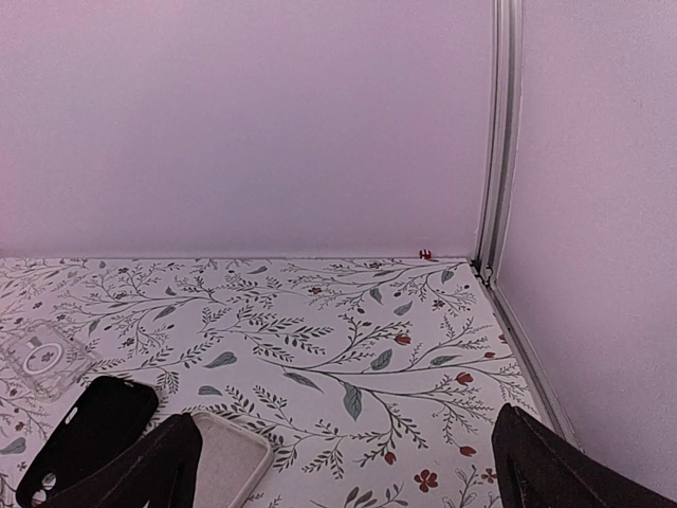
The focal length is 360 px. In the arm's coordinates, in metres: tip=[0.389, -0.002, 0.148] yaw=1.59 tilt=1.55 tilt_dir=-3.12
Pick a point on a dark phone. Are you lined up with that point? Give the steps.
Dark phone: pixel (109, 417)
Going straight down, the gripper lands: below the picture
Gap right in the picture ≈ -0.198 m
Gap up in the picture ≈ 0.090 m
Picture right, in the arm's axes = (cos(yaw), sin(yaw)) = (cos(1.59), sin(1.59)) = (-0.019, 1.000)
Picture up, in the arm's axes = (-sin(yaw), cos(yaw)) = (-1.000, -0.019)
Move = gap right · picture right + gap up · picture up = -0.198 · (-0.019, 1.000) + 0.090 · (-1.000, -0.019) = (-0.086, -0.200) m
Goal = tip + move = (0.389, -0.002) + (-0.086, -0.200) = (0.303, -0.202) m
Distance to move = √((-0.086)² + (-0.200)²) = 0.218 m
Lined up (within 0.02 m)? 0.218 ≥ 0.02, so no
